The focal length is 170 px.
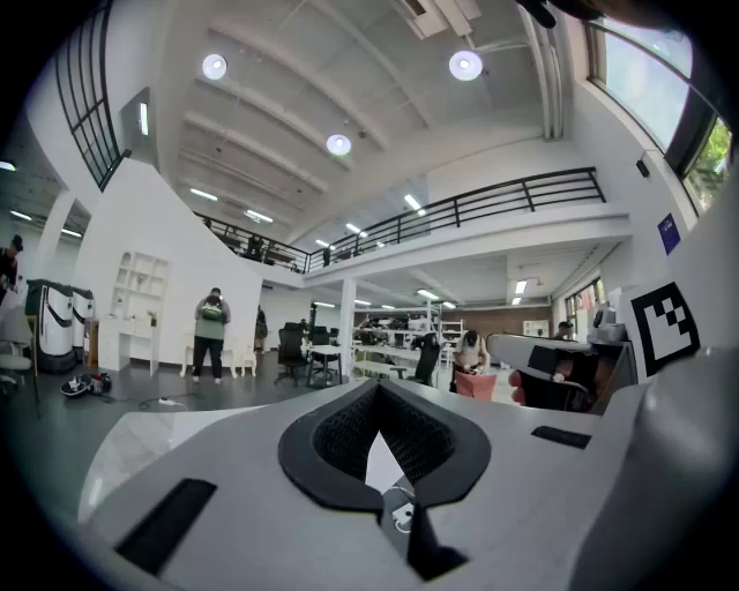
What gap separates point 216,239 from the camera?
9.212ft

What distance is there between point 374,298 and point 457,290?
3.319 metres

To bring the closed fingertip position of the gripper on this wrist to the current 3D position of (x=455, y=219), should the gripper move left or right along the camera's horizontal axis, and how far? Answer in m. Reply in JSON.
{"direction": "right", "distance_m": 1.658}

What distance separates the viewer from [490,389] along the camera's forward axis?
7.778ft

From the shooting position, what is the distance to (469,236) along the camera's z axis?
9.423ft

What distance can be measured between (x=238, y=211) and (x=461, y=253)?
900.3 centimetres

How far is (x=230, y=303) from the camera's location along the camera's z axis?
303.8cm

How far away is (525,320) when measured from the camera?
20.809 feet

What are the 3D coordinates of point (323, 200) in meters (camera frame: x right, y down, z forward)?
(-2.021, -3.758, 6.186)

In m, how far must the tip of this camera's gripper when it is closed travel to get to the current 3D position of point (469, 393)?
3.221

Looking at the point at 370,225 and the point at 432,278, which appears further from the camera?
the point at 370,225

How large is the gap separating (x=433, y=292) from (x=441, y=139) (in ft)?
15.002

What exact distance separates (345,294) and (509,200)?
4299mm

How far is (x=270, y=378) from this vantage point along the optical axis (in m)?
3.134

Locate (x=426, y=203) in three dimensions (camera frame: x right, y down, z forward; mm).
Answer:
(2085, -3821, 6572)

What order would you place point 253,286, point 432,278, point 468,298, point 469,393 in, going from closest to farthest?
point 469,393 → point 253,286 → point 432,278 → point 468,298

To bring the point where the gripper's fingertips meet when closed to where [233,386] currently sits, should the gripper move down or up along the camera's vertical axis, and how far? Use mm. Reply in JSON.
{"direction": "down", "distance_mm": 1491}

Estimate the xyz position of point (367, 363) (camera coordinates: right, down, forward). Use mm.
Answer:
(-218, 1807, 4579)

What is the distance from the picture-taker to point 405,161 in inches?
163.71

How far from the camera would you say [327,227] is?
8.356 m

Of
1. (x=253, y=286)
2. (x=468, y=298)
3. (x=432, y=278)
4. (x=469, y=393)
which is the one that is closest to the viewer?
(x=469, y=393)

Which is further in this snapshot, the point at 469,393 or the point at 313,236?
the point at 313,236

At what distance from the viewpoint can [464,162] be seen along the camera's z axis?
330.8 centimetres

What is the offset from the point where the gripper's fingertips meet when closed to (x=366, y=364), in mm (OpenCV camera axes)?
(-250, 1735, 4338)

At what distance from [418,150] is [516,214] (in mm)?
3158

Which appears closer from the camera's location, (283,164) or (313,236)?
(283,164)

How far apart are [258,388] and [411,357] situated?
9.985 feet
